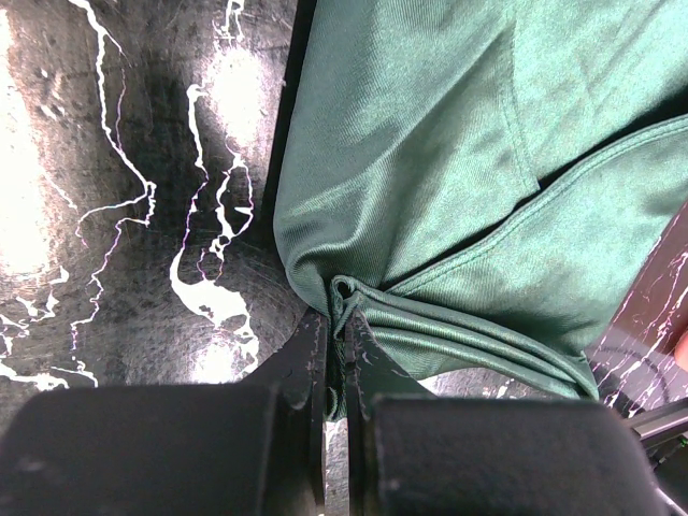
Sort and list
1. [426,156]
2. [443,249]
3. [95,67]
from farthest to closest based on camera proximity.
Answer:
[443,249] > [426,156] > [95,67]

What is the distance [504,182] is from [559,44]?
52 millimetres

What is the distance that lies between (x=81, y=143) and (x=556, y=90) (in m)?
0.163

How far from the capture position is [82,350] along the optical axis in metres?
0.132

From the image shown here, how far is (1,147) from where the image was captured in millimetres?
98

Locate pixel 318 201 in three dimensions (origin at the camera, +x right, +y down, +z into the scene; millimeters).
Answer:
(-9, -19, 135)

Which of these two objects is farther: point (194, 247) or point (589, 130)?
point (589, 130)

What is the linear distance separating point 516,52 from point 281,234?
104 millimetres

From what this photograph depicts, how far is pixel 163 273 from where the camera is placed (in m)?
0.131

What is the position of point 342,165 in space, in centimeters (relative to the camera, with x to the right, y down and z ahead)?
(-0.1, -3.1, 13.4)

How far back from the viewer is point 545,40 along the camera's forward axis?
5.83 inches

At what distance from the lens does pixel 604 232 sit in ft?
0.708

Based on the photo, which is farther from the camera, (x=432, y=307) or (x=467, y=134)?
(x=432, y=307)

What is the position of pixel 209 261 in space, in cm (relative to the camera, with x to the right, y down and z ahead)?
(-4.4, 0.0, 13.5)

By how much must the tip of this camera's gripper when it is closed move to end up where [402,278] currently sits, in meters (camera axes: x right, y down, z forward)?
(0.025, -0.012, 0.023)

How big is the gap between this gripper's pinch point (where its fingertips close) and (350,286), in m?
0.011

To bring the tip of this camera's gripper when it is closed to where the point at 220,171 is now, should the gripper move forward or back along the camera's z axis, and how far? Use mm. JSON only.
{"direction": "back", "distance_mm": 26}

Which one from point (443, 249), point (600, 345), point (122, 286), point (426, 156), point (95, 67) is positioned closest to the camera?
point (95, 67)

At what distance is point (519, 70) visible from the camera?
14.9cm

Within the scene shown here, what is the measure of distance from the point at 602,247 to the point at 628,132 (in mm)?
60

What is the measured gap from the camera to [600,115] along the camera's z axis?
17.8cm

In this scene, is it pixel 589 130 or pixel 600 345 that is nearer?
pixel 589 130

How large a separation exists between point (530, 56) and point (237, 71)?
10.5 centimetres

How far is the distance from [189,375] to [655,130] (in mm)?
231

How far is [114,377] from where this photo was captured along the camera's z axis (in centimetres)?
14.2

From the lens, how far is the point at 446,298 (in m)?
0.190

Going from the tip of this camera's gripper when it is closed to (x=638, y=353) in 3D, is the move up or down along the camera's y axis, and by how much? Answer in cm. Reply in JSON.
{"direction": "down", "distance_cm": 5.4}
